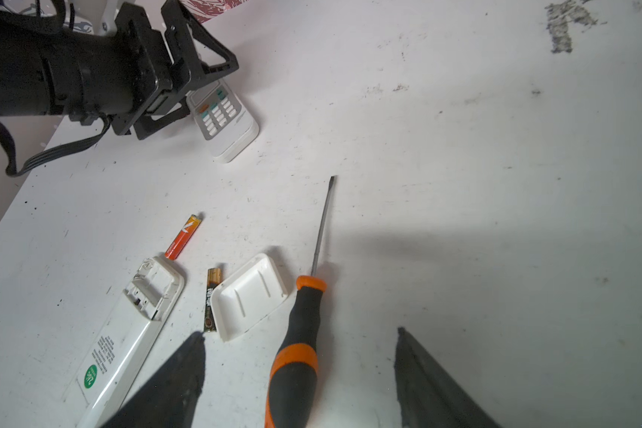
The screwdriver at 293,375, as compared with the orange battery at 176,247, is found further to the right in the image.
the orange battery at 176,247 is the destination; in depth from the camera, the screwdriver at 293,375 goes farther
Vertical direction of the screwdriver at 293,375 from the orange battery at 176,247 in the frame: down
